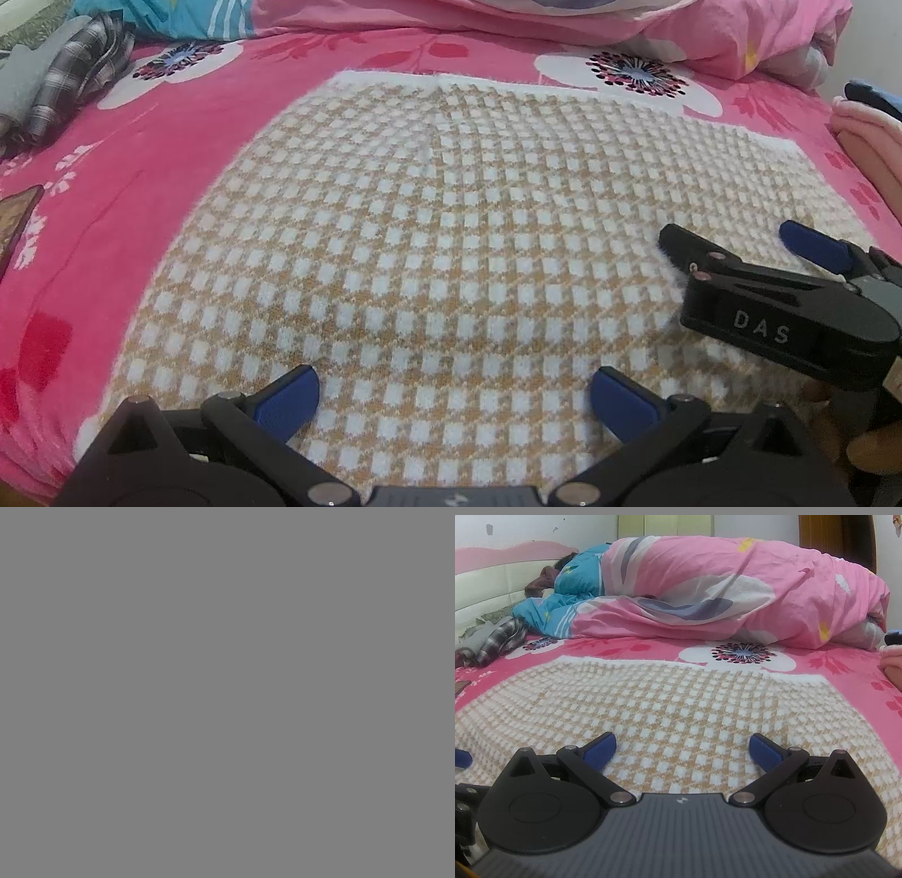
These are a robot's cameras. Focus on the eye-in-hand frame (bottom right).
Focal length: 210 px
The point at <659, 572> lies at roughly 17.5 inches from the camera.
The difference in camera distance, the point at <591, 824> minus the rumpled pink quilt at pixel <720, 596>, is -14.5 inches.
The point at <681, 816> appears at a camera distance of 2.0 inches.
